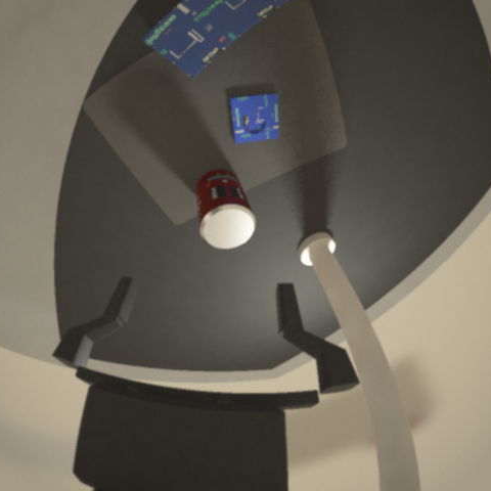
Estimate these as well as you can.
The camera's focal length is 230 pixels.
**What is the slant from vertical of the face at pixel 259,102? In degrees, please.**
90

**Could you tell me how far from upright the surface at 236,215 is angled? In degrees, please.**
89

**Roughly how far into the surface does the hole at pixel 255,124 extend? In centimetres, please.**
0.4

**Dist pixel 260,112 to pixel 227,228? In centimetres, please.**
17.2

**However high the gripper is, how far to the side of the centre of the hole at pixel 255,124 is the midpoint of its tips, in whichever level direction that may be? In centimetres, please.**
9.4

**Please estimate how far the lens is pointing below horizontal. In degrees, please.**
44

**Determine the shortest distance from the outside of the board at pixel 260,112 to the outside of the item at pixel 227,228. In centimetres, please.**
4.7

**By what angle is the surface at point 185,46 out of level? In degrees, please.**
0

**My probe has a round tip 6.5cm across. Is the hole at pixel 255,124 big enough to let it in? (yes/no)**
No

